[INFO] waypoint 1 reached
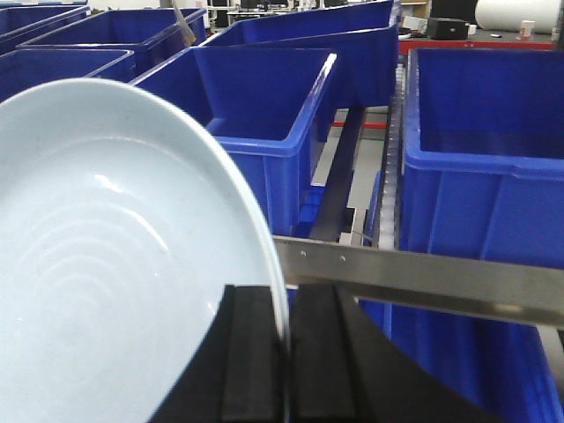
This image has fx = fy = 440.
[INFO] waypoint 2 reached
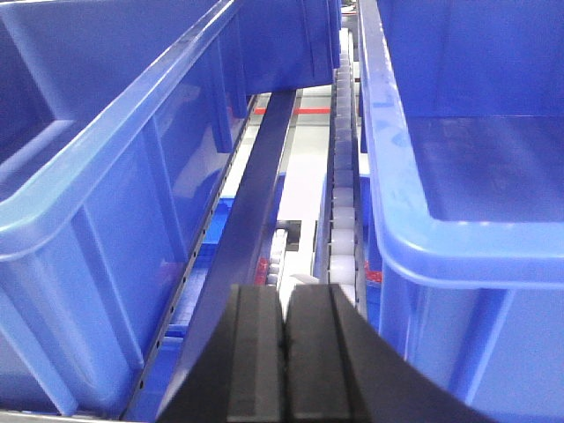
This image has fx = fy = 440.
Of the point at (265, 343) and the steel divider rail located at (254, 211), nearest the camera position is the point at (265, 343).
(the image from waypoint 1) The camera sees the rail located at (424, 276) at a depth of 580 mm.
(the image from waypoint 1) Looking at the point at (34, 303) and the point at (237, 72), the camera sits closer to the point at (34, 303).
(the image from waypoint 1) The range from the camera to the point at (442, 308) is 596 mm.
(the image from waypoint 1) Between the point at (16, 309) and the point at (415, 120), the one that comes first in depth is the point at (16, 309).
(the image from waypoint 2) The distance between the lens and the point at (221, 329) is 93 mm.
